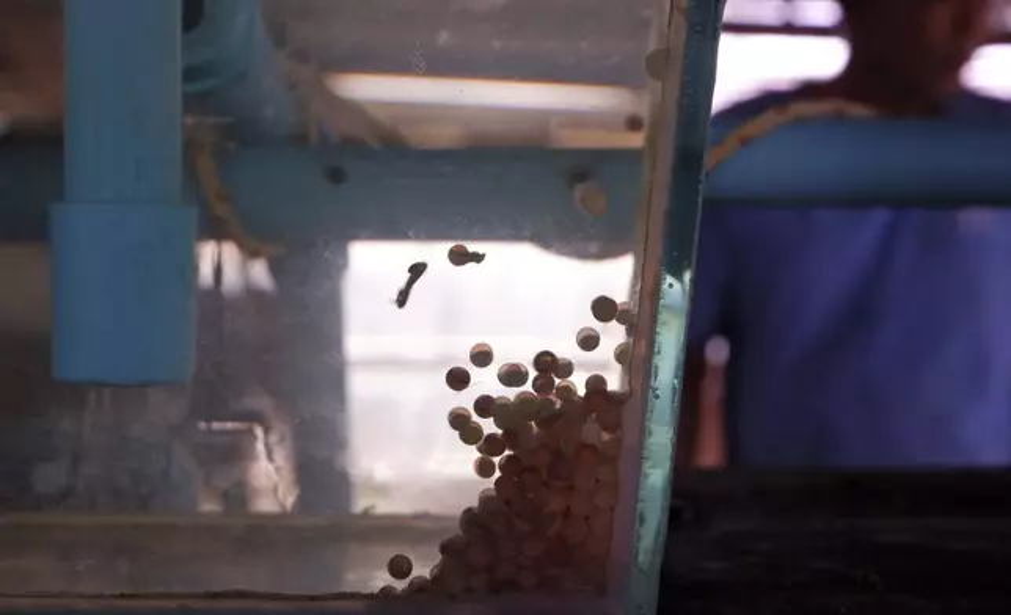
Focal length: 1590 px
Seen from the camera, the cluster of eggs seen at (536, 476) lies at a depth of 20.2cm.
